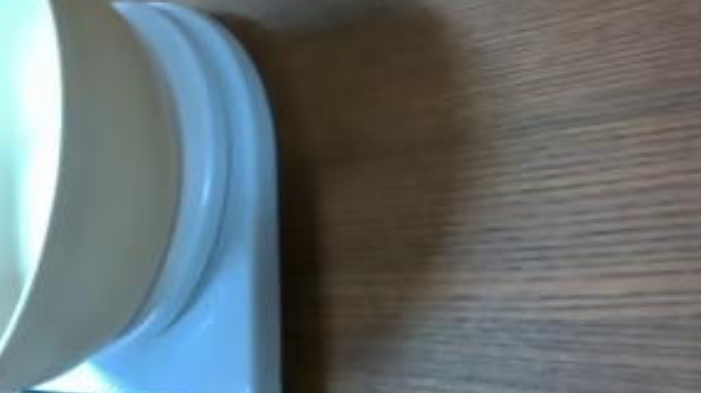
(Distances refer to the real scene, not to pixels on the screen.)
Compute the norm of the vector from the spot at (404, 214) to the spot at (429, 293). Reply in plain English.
About 1.0 inches, straight-line.
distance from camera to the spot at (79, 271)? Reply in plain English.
Depth: 8.6 inches.
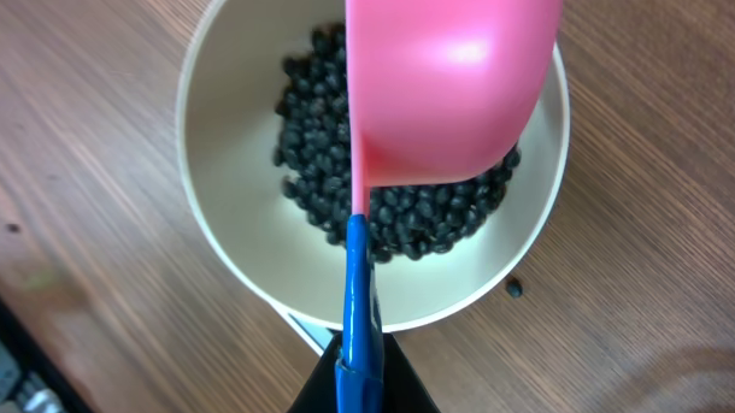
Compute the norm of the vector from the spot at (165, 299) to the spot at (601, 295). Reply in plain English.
About 13.2 inches, straight-line.
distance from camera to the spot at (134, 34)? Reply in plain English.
Depth: 12.3 inches.
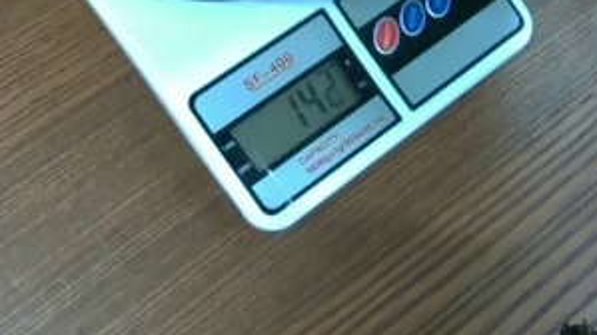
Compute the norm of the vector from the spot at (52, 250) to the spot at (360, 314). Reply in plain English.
About 4.8 inches, straight-line.
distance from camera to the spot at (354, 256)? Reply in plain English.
Depth: 10.4 inches.
